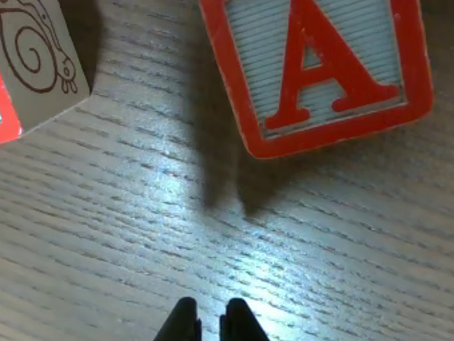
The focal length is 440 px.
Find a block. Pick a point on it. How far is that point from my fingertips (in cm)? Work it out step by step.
Where the fingertips would meet: at (204, 322), depth: about 9.5 cm
Block: at (313, 10), depth: about 6.3 cm
Ahead = object depth - fingertip depth = 6.3 - 9.5 = -3.2 cm
Right of the fingertips: about 1.6 cm
Down from the fingertips: about -5.7 cm
Total distance = sqrt(ahead^2 + right^2 + down^2) = sqrt((-3.2)^2 + 1.6^2 + (-5.7)^2) = 6.7 cm
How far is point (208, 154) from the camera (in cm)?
10.8
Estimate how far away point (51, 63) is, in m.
0.091
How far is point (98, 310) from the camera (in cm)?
13.4
